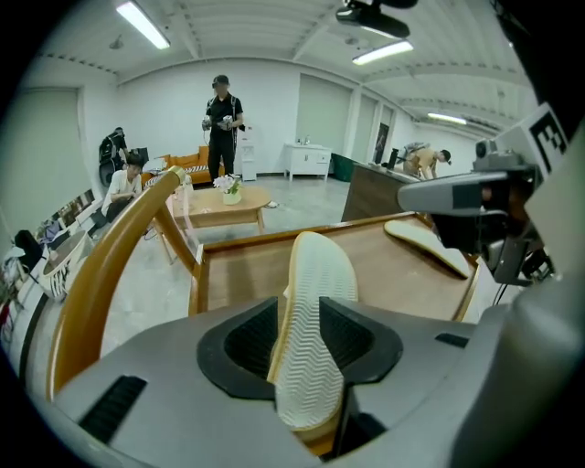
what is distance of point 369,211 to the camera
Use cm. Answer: 85.3
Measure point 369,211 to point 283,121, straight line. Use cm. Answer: 293.4
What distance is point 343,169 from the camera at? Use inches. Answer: 123.3
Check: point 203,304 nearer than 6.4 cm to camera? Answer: No
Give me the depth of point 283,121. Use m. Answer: 2.528
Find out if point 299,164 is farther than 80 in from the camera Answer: Yes
